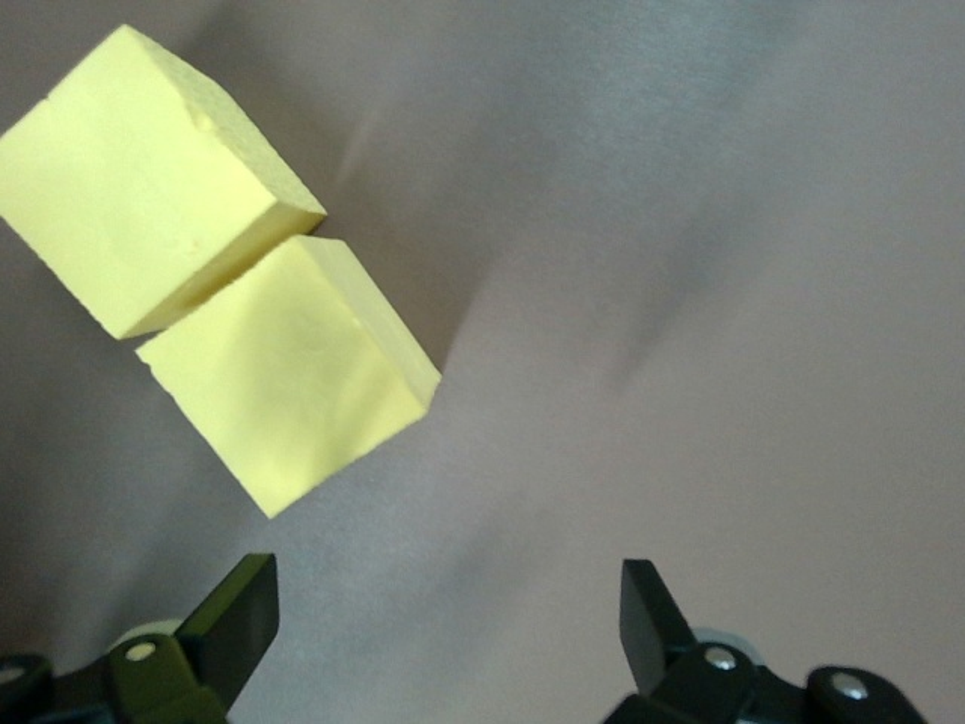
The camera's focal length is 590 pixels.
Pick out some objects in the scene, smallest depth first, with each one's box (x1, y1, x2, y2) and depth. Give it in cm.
1. yellow foam cube: [0, 26, 324, 338]; 16.0 cm
2. yellow foam cube: [137, 237, 440, 517]; 16.9 cm

